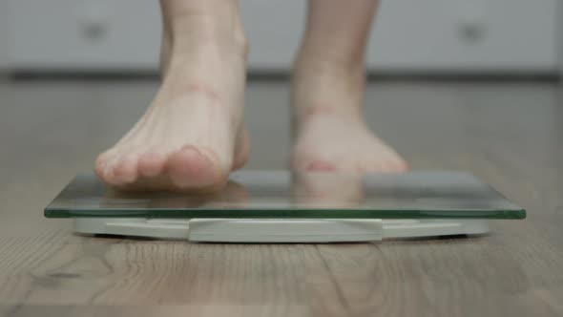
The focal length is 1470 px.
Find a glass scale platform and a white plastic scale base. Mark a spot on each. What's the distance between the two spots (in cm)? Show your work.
Glass scale platform: at (293, 209), depth ≈ 91.0 cm
White plastic scale base: at (278, 229), depth ≈ 92.0 cm
Offset across the image ≈ 1.6 cm
Depth offset = 92.0 − 91.0 = 1.0 cm
Straight-line distance = √(offset across the image² + depth offset²) = √(1.6² + 1.0²) = 1.9 cm
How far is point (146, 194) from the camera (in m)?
0.98
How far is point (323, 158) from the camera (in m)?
1.17
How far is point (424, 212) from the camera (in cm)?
91.7
